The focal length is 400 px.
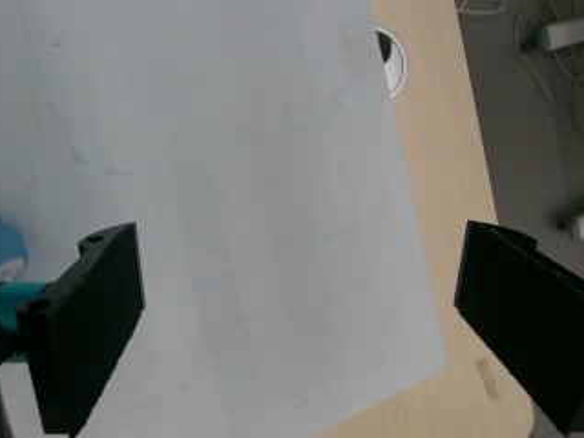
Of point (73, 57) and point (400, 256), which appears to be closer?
point (73, 57)

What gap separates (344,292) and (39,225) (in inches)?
7.53

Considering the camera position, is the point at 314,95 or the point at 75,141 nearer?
the point at 75,141

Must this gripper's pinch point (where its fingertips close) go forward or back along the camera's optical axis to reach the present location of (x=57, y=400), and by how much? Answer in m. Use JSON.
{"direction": "back", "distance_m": 0.050}

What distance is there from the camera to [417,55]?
1.024 feet

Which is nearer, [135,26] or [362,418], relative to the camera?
[135,26]

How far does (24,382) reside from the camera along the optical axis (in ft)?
0.661

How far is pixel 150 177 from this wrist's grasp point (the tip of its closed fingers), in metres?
0.137

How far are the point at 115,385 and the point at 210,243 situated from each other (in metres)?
0.099

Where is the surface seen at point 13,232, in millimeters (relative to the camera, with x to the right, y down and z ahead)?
(-144, 7, 193)

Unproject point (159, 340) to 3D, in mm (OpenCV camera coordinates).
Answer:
(-78, 72, 229)

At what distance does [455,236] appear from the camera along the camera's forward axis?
1.111ft

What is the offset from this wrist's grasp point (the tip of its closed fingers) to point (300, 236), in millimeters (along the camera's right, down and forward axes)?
(6, 5, 146)

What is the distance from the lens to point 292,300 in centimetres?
26.0

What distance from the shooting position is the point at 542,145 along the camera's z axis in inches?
58.41

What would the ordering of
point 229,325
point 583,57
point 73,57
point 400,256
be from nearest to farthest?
point 73,57 < point 229,325 < point 400,256 < point 583,57

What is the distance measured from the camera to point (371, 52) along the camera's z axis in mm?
268

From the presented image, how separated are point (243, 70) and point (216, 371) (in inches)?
7.28

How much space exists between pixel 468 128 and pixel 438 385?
213 millimetres

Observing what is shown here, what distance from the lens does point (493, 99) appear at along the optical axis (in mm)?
1381

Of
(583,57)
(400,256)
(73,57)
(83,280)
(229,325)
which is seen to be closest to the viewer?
(83,280)

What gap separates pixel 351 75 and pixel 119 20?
0.144m

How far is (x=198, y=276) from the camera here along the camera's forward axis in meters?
0.235

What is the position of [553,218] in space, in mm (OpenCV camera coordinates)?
(946, -3, 1522)

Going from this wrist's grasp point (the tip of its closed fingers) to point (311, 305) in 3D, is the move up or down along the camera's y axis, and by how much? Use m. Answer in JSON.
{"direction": "down", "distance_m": 0.051}

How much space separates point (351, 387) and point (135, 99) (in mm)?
235

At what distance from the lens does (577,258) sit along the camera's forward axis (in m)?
1.581
